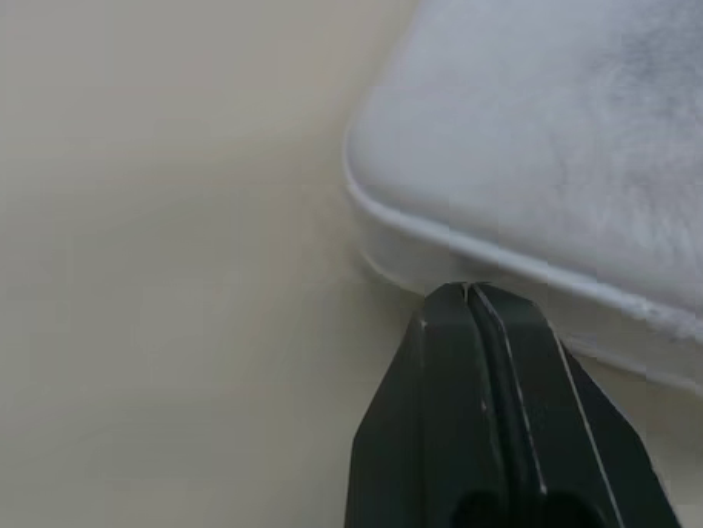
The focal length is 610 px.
[request] closer one? the point at 486,83 / the point at 579,385
[reply] point at 579,385
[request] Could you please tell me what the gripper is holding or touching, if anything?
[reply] Possibly touching the white padded object's edge
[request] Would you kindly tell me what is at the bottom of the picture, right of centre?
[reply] It is the dark, tapered pair of gripper jaws, pressed closely together.
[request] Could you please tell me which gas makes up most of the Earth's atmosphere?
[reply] Nitrogen
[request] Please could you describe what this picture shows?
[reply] A dark gripper with its jaws closed is beside a white, soft-looking object with a rounded corner and a raised edge, on a plain beige surface.
